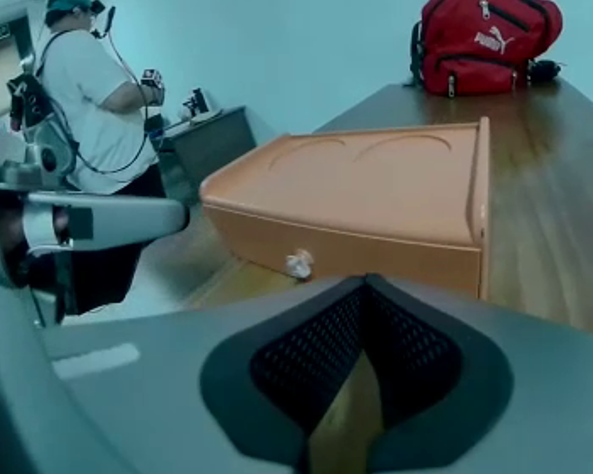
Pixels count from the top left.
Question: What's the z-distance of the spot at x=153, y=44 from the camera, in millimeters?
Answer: Roughly 1572 mm from the viewpoint.

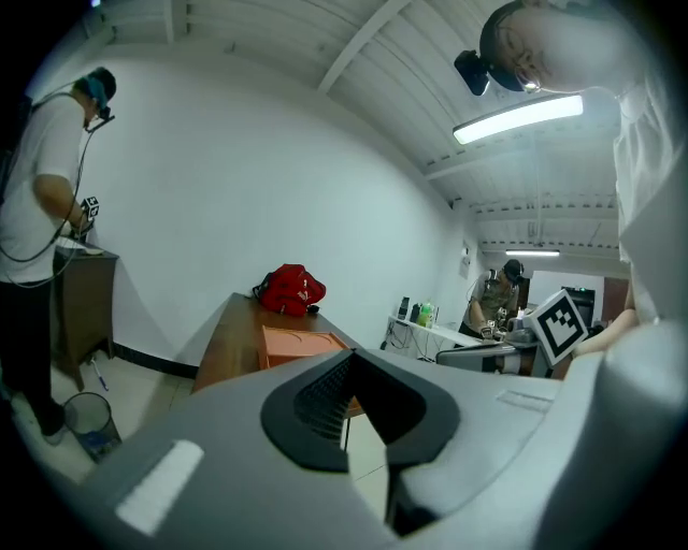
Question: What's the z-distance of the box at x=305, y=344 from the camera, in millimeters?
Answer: Roughly 431 mm from the viewpoint.

